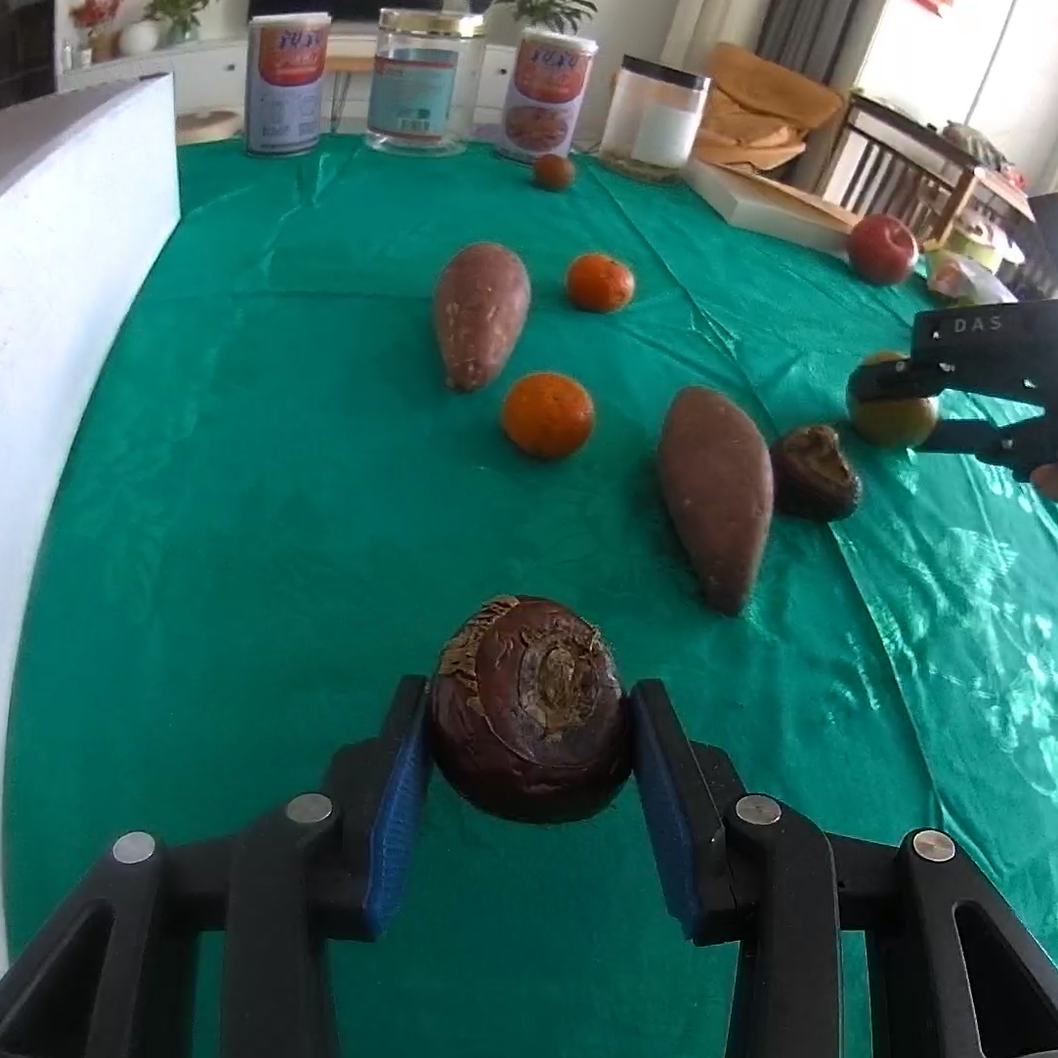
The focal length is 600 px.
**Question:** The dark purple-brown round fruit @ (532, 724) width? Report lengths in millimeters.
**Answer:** 36 mm

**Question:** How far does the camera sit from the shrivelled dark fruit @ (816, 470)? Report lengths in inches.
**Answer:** 8.3 in

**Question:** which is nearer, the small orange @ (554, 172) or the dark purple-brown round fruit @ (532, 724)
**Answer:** the dark purple-brown round fruit

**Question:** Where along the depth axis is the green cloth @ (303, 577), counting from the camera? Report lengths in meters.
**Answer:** 0.163 m

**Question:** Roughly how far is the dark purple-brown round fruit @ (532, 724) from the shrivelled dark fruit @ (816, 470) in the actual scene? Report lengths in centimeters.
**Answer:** 16.5 cm

